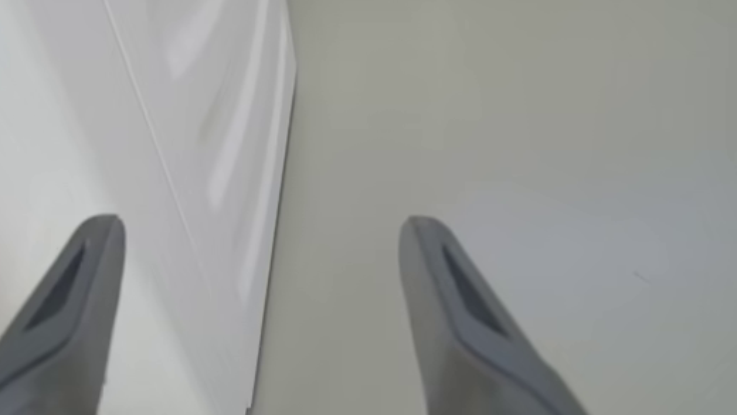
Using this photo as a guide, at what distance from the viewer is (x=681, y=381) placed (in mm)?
455

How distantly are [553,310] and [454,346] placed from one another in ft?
1.394

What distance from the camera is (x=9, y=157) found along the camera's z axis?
0.215m

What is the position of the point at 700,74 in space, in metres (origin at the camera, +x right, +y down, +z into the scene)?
(0.278, -0.115, 0.635)

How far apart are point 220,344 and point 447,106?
34.3cm

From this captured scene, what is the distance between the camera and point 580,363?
46.6cm

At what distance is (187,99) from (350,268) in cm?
23.8

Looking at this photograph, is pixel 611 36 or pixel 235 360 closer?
pixel 235 360

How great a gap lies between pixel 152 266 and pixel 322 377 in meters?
0.218

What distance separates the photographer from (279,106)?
54.1 centimetres

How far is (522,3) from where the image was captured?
727mm

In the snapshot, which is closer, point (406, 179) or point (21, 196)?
point (21, 196)

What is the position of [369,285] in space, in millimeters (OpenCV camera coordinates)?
(-1, 55, 513)

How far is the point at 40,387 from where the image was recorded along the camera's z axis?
0.225ft

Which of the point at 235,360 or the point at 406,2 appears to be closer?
the point at 235,360

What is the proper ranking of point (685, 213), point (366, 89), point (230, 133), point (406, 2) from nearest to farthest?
1. point (230, 133)
2. point (685, 213)
3. point (366, 89)
4. point (406, 2)

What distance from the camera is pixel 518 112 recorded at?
0.622 metres

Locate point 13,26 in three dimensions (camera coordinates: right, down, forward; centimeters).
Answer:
(-9.9, -5.0, 17.7)

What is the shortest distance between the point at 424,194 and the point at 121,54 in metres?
0.354

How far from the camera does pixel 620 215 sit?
1.775ft

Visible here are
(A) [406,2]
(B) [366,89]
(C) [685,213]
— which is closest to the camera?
(C) [685,213]

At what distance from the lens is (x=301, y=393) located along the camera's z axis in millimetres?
460

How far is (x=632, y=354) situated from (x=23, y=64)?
0.402 m
